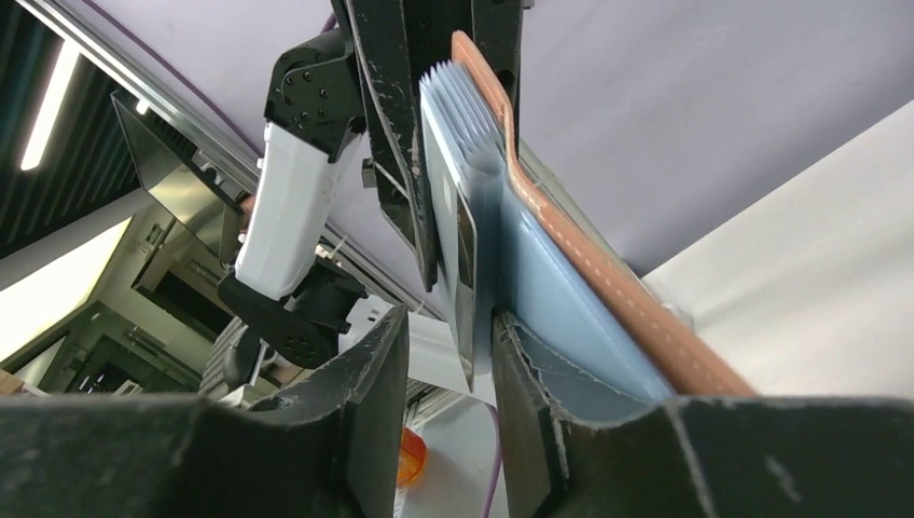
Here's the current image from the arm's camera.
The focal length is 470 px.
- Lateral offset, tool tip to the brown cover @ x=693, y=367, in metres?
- right by 0.042 meters
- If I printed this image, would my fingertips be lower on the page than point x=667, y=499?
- no
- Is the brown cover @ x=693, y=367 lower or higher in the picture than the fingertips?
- lower
